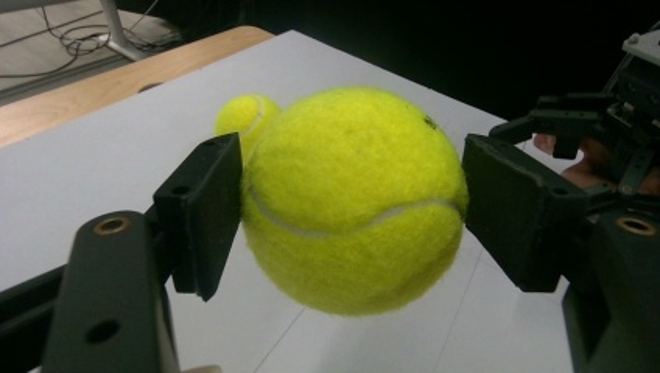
- estimated width of the tennis ball at (354, 187): 67 mm
